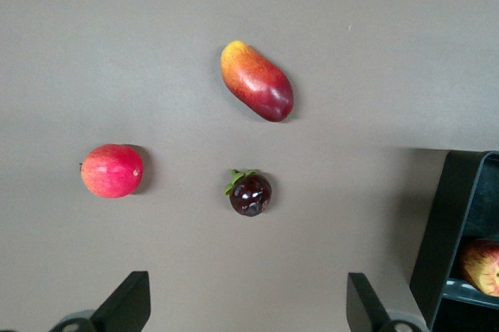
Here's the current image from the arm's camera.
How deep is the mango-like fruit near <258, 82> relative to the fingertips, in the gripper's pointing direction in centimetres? 27.2 centimeters
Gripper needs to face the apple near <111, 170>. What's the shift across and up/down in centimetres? Left: 20.0 centimeters / up: 2.8 centimeters
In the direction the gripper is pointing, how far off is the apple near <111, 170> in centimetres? 28.4 centimeters
